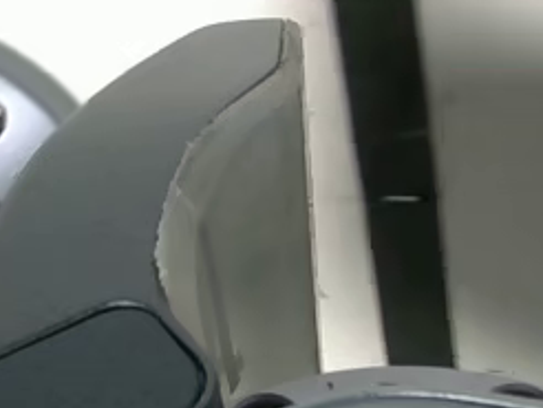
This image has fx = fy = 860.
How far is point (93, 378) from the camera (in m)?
0.068
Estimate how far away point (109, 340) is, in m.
0.071
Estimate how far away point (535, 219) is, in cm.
21.3
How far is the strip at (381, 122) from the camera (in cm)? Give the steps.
Physical size: about 1.9 cm
Edges: (352, 126), (429, 117)
Size in pixels = sqrt((429 - 352)^2 + (126 - 117)^2) = 78 px
Depth = focal length * physical size / size in pixels = 860 * 1.9 / 78 = 20.9 cm
